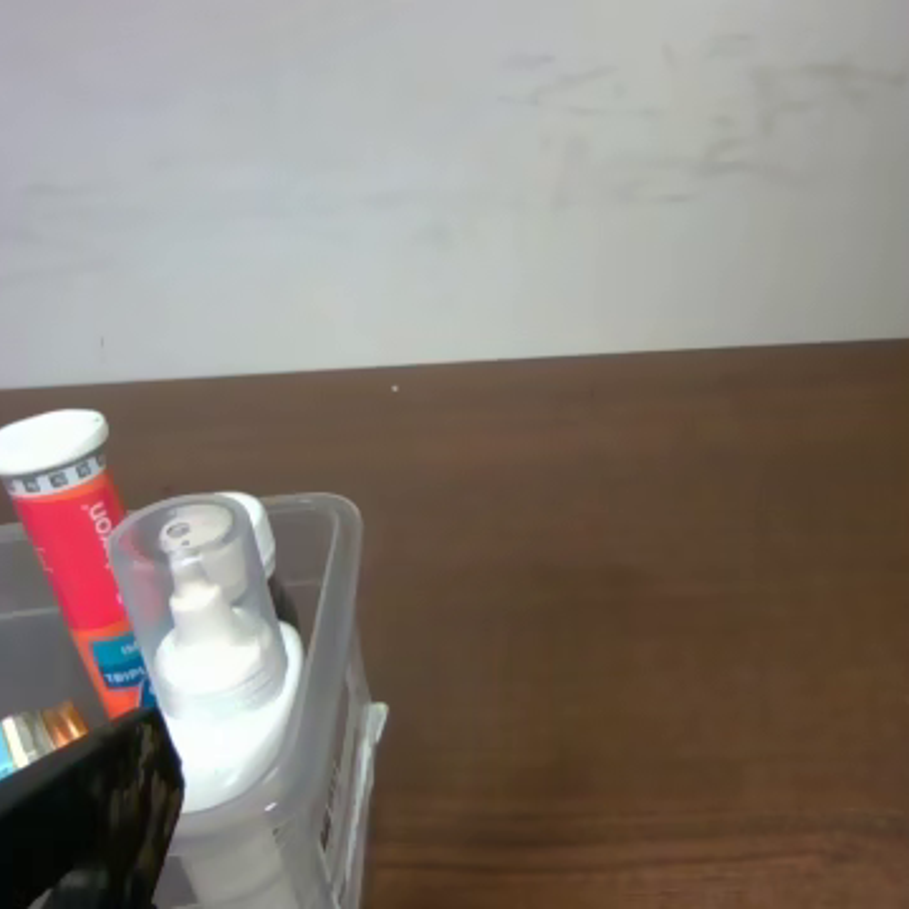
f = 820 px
- Looking down the gripper's axis, how far ahead of the tips is the white cap @ [41, 443] (inches)? Roughly is fine.
= 6
- Tell me the sideways offset of the white cap @ [41, 443] relative to the end effector. Measure in inches. Roughly is fine. Use signs: + is right.
= -6
